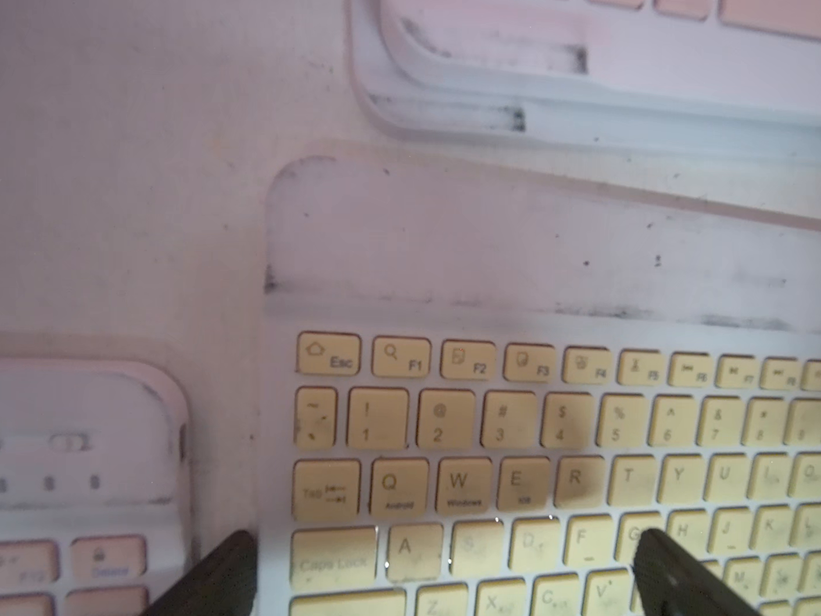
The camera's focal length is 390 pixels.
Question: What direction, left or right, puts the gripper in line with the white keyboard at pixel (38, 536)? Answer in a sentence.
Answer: Relative to the gripper, the white keyboard at pixel (38, 536) is on the left.

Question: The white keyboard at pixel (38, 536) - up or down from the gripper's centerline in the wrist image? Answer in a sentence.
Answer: For pointing at the white keyboard at pixel (38, 536), the required shift in the wrist image is up.

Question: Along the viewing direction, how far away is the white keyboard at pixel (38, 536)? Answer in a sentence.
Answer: The picture puts the white keyboard at pixel (38, 536) at a depth of 3.3 inches.

